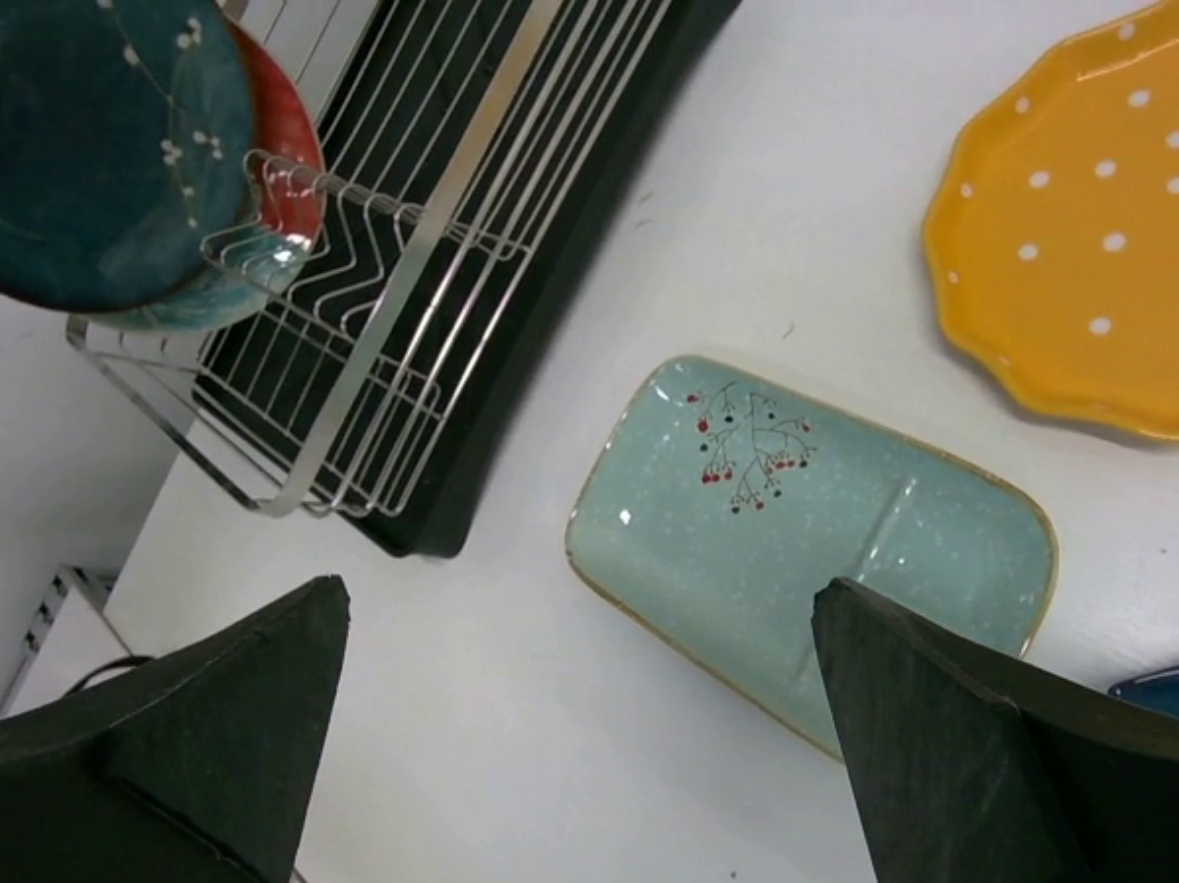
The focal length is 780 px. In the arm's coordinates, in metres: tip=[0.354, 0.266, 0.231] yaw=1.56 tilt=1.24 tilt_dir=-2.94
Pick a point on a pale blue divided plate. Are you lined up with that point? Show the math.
Pale blue divided plate: pixel (735, 492)
Spot straight below the gripper: (869, 672)
Error right in the picture: about -0.053 m
Error up in the picture: about 0.090 m
Picture right, in the arm's axes = (cos(yaw), sin(yaw)) = (cos(1.56), sin(1.56)) = (0.011, 1.000)
Picture up, in the arm's axes = (-sin(yaw), cos(yaw)) = (-1.000, 0.011)
Move = error right * picture right + error up * picture up = -0.053 * (0.011, 1.000) + 0.090 * (-1.000, 0.011) = (-0.091, -0.052) m
New position = tip + move = (0.354, 0.266) + (-0.091, -0.052) = (0.263, 0.214) m
Length of the move = sqrt((-0.091)^2 + (-0.052)^2) = 0.105 m
Lined up (within 0.02 m)? 0.105 >= 0.02, so no
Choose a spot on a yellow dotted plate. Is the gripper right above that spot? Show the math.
Yellow dotted plate: pixel (1067, 221)
Spot straight below the gripper: (869, 672)
Error right in the picture: about 0.111 m
Error up in the picture: about 0.186 m
Picture right, in the arm's axes = (cos(yaw), sin(yaw)) = (cos(1.56), sin(1.56)) = (0.011, 1.000)
Picture up, in the arm's axes = (-sin(yaw), cos(yaw)) = (-1.000, 0.011)
Move = error right * picture right + error up * picture up = 0.111 * (0.011, 1.000) + 0.186 * (-1.000, 0.011) = (-0.185, 0.113) m
New position = tip + move = (0.354, 0.266) + (-0.185, 0.113) = (0.169, 0.379) m
Length of the move = sqrt((-0.185)^2 + 0.113^2) = 0.217 m
Lined up (within 0.02 m)? 0.217 >= 0.02, so no
